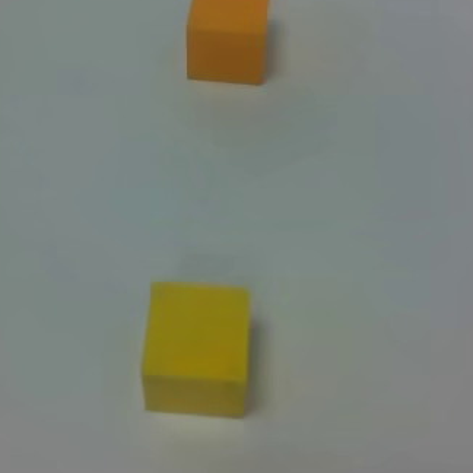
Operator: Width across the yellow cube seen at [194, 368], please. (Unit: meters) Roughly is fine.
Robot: 0.03 meters.
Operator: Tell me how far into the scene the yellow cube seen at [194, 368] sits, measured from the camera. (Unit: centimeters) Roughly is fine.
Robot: 28 centimeters.
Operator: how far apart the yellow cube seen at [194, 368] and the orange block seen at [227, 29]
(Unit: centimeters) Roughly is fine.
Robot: 15 centimeters.
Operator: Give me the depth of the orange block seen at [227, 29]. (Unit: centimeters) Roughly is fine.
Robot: 37 centimeters.
